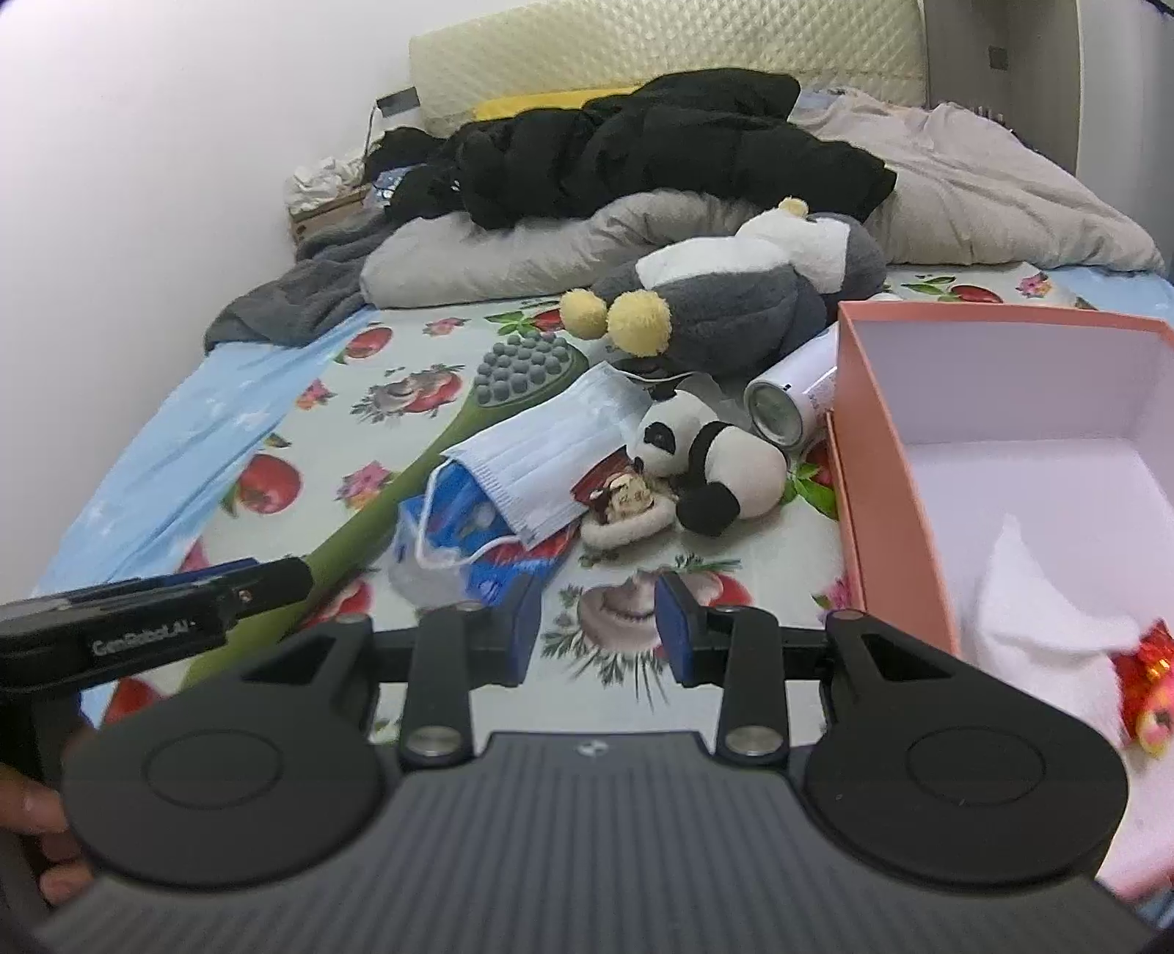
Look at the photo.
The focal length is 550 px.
Prompt: Tell me the width of the small panda plush near <735, 475> in the real world.
a. 4.1 centimetres
b. 2.5 centimetres
c. 11.4 centimetres
d. 6.8 centimetres
Response: d. 6.8 centimetres

Prompt: What's the biggest dimension of the small panda plush near <735, 475>?
a. 22.1 centimetres
b. 10.2 centimetres
c. 48.0 centimetres
d. 104.1 centimetres
Response: b. 10.2 centimetres

Prompt: I'm trying to figure out if the black coat or the small panda plush near <735, 475> is closer to the camera. Which?
a. the black coat
b. the small panda plush
Response: b. the small panda plush

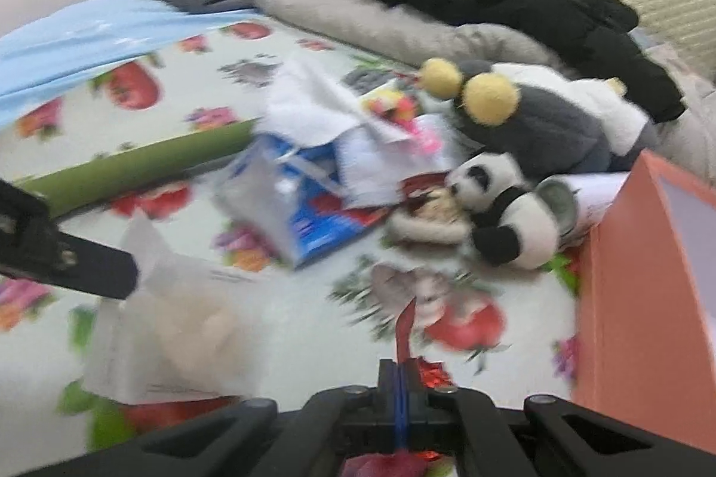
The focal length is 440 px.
Prompt: What's the biggest dimension of the small black-and-white panda plush?
a. 68.0 centimetres
b. 10.5 centimetres
c. 36.5 centimetres
d. 19.5 centimetres
Response: b. 10.5 centimetres

Prompt: I'm trying to figure out if the small black-and-white panda plush or the box is closer to the camera. Which?
a. the small black-and-white panda plush
b. the box
Response: b. the box

